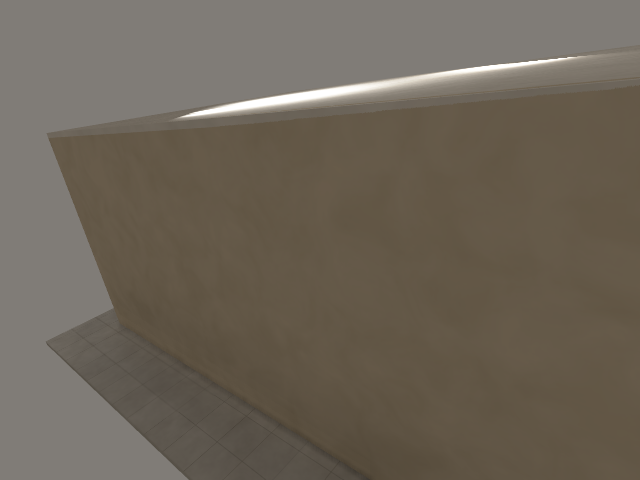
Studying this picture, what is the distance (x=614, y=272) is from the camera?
125.5cm

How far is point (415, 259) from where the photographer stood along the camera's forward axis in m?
1.727

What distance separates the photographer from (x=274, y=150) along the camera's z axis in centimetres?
203.8

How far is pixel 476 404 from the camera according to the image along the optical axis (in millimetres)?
1810

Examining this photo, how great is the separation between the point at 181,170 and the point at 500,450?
7.991ft

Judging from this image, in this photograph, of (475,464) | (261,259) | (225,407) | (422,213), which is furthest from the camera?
(225,407)

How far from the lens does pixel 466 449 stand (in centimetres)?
195.5

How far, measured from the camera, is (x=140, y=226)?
347.5 cm

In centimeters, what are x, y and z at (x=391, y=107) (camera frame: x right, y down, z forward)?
(27.6, -51.1, 153.3)

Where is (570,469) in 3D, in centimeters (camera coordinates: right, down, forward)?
(102.2, 93.6, 162.2)

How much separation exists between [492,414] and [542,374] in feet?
1.167

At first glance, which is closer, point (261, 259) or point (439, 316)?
point (439, 316)

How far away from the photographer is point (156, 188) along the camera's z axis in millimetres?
3020

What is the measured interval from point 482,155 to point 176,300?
2991 millimetres

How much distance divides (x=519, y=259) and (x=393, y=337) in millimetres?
780

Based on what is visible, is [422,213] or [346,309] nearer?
[422,213]

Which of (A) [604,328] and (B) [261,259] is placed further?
(B) [261,259]

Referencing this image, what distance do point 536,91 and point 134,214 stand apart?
3209 millimetres

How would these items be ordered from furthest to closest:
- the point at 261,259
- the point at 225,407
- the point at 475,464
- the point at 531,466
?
the point at 225,407 > the point at 261,259 > the point at 475,464 > the point at 531,466

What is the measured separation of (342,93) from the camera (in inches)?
115.16

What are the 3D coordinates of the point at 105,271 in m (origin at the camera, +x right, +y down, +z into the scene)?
(-2.473, 0.363, 4.583)

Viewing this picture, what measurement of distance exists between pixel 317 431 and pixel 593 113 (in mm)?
2543

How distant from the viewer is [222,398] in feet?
11.510
